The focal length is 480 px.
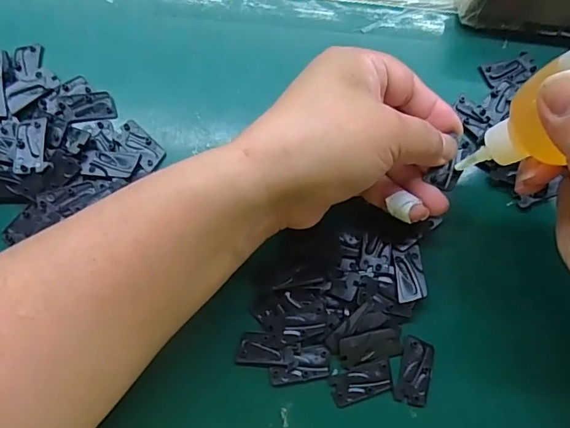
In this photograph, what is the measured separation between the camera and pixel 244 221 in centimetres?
21.8

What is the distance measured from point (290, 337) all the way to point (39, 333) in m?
0.126

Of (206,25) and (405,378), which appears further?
(206,25)

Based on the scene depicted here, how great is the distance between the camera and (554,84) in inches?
7.37

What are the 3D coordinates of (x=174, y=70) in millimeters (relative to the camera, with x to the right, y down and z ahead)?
(-71, -92, 307)

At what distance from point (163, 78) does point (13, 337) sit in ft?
0.587

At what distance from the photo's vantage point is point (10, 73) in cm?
29.7

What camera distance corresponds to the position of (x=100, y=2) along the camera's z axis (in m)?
0.315

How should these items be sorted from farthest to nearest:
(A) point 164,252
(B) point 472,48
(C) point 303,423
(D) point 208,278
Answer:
(B) point 472,48 → (C) point 303,423 → (D) point 208,278 → (A) point 164,252

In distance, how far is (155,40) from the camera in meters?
0.311

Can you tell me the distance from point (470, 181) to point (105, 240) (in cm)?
21.0

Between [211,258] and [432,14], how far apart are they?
0.220m

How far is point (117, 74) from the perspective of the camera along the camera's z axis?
30.5 cm

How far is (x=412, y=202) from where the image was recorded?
253 mm

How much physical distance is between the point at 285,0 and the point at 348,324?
211 mm

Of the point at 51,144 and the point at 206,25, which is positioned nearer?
the point at 51,144

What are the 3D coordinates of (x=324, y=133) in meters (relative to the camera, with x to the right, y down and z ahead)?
(0.017, -0.035, 0.207)

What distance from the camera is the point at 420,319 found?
10.72 inches

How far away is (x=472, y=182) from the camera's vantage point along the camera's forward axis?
0.292 m

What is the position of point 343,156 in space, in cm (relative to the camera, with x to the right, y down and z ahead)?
(2.6, -2.5, 21.2)

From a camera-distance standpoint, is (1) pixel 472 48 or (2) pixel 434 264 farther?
(1) pixel 472 48

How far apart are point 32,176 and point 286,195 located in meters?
0.161

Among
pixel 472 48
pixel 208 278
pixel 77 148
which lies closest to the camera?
pixel 208 278
